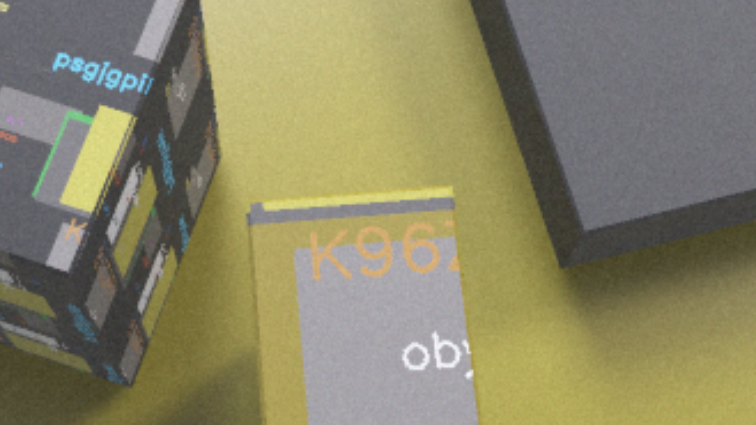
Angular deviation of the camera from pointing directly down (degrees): 20
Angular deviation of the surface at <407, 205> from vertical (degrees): 90
